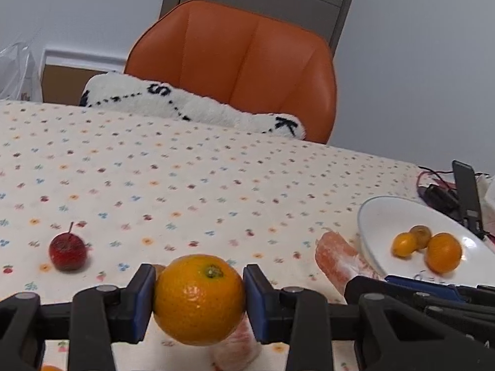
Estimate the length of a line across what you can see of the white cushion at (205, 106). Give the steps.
Physical size ≈ 46.3 cm
Edge pixels: (84, 87), (300, 121)
Apparent size = sqrt((300 - 84)^2 + (121 - 87)^2) = 219 px
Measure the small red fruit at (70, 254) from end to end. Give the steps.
Physical size ≈ 2.7 cm
Edge pixels: (57, 235), (80, 270)
Apparent size = sqrt((80 - 57)^2 + (270 - 235)^2) = 42 px
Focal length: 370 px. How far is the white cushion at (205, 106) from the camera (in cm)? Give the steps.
Distance = focal length * physical size / apparent size = 370 * 46.3 / 219 = 78.2 cm
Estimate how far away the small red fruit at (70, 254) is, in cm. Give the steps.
Distance = focal length * physical size / apparent size = 370 * 2.7 / 42 = 23.8 cm
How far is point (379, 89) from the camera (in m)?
1.391
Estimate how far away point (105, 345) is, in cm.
7.4
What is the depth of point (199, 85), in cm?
84.0
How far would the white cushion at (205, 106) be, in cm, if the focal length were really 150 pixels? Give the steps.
Distance = focal length * physical size / apparent size = 150 * 46.3 / 219 = 31.7 cm
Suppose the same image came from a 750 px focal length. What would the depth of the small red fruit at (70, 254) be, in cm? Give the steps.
Distance = focal length * physical size / apparent size = 750 * 2.7 / 42 = 48.2 cm
